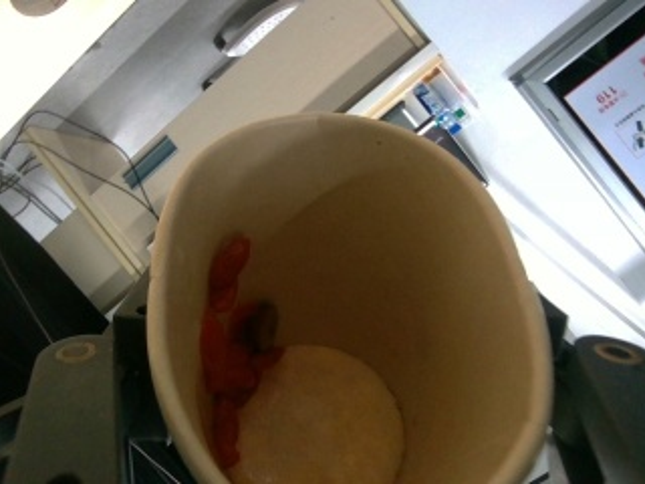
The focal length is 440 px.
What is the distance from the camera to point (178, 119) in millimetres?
1408

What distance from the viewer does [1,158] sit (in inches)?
57.05

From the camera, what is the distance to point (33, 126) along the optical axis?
1.432 meters

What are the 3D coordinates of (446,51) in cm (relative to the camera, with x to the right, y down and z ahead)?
(36.5, -56.6, 133.6)

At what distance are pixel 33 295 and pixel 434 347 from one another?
4.674 ft

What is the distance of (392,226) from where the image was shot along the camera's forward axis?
119 mm

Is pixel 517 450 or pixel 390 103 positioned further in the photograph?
pixel 390 103

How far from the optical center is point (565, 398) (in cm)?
7.5

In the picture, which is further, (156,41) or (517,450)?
(156,41)

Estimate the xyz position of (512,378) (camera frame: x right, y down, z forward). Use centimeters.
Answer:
(3.2, 2.3, 7.8)

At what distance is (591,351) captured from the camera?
0.073 meters

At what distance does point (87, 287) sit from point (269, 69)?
961 mm

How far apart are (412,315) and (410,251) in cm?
2.1

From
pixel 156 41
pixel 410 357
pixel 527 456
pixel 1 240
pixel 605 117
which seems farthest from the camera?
pixel 156 41

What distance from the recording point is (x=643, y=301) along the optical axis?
1.396 meters

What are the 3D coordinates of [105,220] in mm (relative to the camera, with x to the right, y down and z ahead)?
(-748, -73, 1441)

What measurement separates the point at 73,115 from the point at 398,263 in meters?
1.780

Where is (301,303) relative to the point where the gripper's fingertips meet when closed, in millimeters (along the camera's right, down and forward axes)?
(-5, 13, 38)

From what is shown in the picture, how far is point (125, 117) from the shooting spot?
72.42 inches

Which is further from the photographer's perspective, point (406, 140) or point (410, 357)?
point (410, 357)

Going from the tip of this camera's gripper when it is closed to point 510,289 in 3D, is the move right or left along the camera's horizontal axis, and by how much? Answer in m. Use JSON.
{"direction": "right", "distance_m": 0.036}

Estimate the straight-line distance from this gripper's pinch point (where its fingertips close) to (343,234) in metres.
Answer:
0.022

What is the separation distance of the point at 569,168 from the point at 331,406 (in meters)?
1.434

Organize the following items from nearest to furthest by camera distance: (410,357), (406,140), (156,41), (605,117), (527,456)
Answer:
(527,456) → (406,140) → (410,357) → (605,117) → (156,41)

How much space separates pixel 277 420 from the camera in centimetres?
12.9

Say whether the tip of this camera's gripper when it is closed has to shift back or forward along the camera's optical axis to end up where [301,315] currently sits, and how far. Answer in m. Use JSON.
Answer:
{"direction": "forward", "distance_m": 0.041}

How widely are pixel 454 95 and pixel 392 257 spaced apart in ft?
4.651
